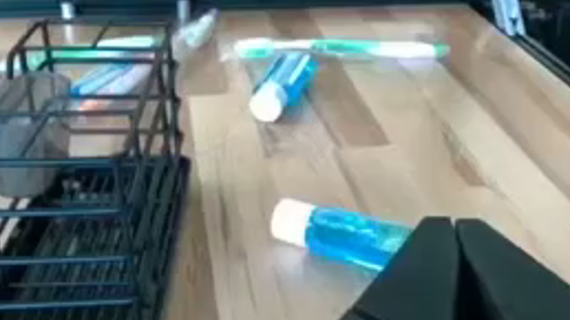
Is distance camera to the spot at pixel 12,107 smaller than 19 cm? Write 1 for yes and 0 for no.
0

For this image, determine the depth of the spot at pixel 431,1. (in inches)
Approx. 33 in

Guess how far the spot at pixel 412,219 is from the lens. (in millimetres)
Approx. 436 mm

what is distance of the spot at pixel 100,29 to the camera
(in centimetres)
Approx. 73 cm

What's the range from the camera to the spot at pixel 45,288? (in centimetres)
Approx. 36 cm

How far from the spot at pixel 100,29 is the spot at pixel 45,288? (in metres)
Approx. 0.42 m

